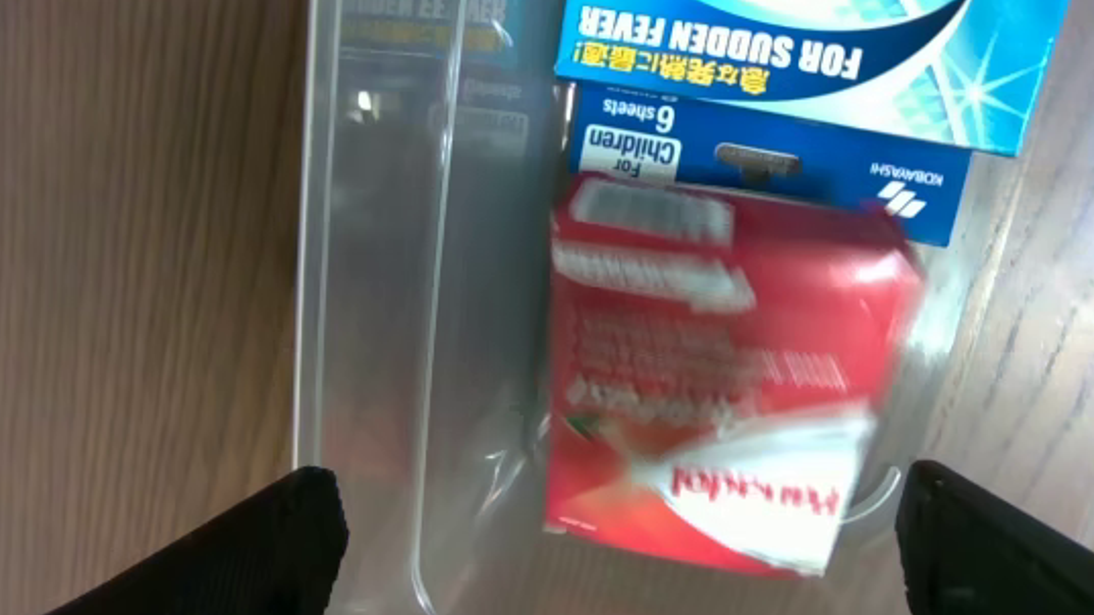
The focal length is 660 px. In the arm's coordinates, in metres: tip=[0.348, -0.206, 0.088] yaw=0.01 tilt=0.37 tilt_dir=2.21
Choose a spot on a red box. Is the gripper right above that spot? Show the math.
Red box: pixel (736, 296)
Spot straight below the gripper: (647, 394)
Error right in the image ≈ 0.017 m
Error up in the image ≈ 0.022 m
Image right, in the arm's axes = (cos(yaw), sin(yaw)) = (cos(0.01), sin(0.01)) = (1.000, 0.010)
Image up, in the arm's axes = (-sin(yaw), cos(yaw)) = (-0.010, 1.000)
Move = error right × image right + error up × image up = 0.017 × (1.000, 0.010) + 0.022 × (-0.010, 1.000) = (0.017, 0.022) m
Target = tip + move = (0.348, -0.206) + (0.017, 0.022) = (0.365, -0.184) m
Length of the move = √(0.017² + 0.022²) = 0.028 m
Lined up (within 0.02 m)? 0.028 ≥ 0.02, so no
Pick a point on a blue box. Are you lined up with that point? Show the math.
Blue box: pixel (872, 25)
Spot straight below the gripper: (647, 394)
Error right in the image ≈ 0.042 m
Error up in the image ≈ 0.076 m
Image right, in the arm's axes = (cos(yaw), sin(yaw)) = (cos(0.01), sin(0.01)) = (1.000, 0.010)
Image up, in the arm's axes = (-sin(yaw), cos(yaw)) = (-0.010, 1.000)
Move = error right × image right + error up × image up = 0.042 × (1.000, 0.010) + 0.076 × (-0.010, 1.000) = (0.041, 0.076) m
Target = tip + move = (0.348, -0.206) + (0.041, 0.076) = (0.389, -0.130) m
Length of the move = √(0.041² + 0.076²) = 0.086 m
Lined up (within 0.02 m)? 0.086 ≥ 0.02, so no
